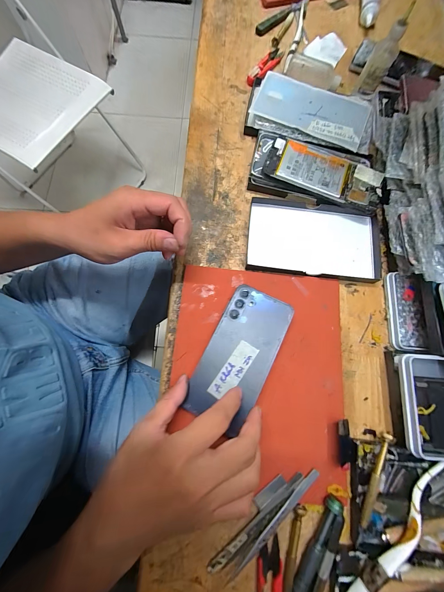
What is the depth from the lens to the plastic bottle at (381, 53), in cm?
34.8
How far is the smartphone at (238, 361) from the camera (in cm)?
27.0
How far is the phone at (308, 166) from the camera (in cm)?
33.1
